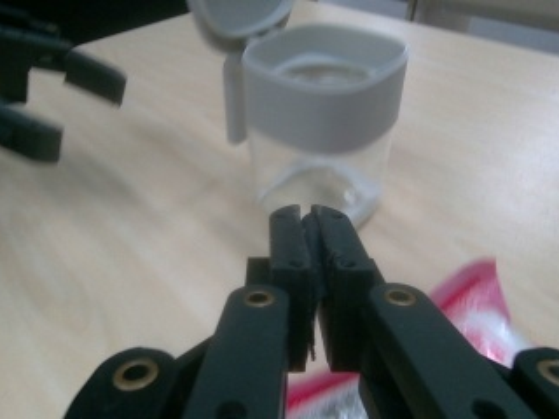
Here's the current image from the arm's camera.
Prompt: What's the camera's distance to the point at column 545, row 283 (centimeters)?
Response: It's 21 cm away.

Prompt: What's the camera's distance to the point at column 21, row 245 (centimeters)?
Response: It's 24 cm away.

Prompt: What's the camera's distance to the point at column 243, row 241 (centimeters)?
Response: It's 24 cm away.

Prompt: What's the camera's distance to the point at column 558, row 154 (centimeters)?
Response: It's 30 cm away.

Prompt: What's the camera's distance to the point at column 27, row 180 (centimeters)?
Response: It's 29 cm away.

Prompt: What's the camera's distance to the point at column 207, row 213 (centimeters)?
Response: It's 26 cm away.

